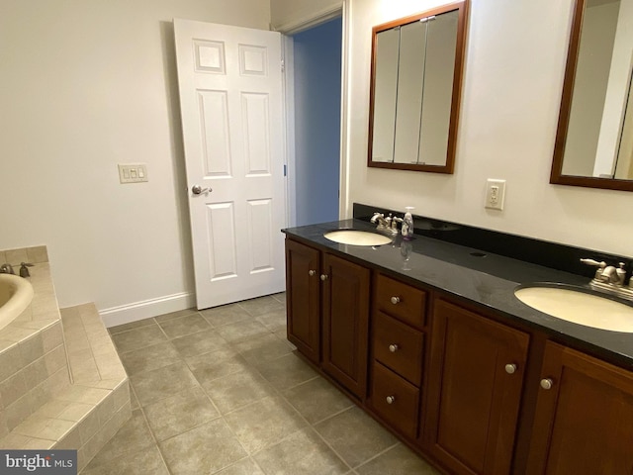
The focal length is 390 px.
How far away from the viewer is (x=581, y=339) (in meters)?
0.97

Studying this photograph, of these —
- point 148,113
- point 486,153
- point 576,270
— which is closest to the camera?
point 576,270

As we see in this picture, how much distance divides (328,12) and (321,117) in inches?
46.5

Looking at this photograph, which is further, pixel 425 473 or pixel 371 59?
pixel 371 59

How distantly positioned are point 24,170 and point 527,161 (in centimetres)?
264

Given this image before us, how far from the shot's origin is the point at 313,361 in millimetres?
2164

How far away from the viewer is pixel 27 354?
4.97 ft

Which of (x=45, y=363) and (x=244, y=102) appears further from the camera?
(x=244, y=102)

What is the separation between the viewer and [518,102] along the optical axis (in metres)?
1.54

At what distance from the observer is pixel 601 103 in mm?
1320

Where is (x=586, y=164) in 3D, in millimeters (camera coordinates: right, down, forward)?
(950, -256, 1379)

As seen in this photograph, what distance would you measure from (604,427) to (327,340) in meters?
1.22

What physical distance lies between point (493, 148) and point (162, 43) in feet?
7.13

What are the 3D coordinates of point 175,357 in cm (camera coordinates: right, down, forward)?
(-84, 72, 233)

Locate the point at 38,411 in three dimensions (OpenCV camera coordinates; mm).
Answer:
(-1126, 702, 1582)

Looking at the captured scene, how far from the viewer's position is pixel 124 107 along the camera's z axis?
2.51 metres

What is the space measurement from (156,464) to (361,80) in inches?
83.6

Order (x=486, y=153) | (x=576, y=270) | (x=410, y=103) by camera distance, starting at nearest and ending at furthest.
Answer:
(x=576, y=270) < (x=486, y=153) < (x=410, y=103)

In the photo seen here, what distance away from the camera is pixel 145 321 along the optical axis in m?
2.81

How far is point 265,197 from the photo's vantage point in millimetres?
3049

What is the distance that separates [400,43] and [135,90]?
5.51 ft

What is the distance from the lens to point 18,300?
1803 mm

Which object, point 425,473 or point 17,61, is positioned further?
point 17,61
